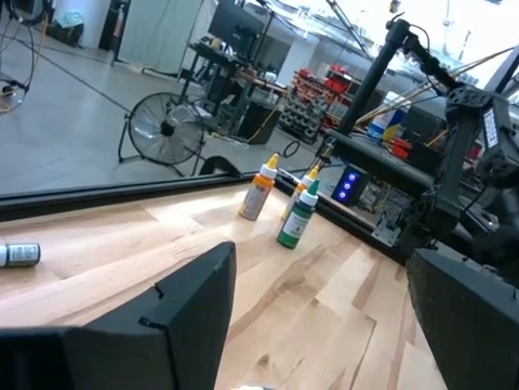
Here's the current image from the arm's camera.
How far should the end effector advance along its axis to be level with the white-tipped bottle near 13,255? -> 16.5 cm
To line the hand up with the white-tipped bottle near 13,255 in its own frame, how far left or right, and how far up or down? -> 25.1 cm to the left, 9.2 cm down
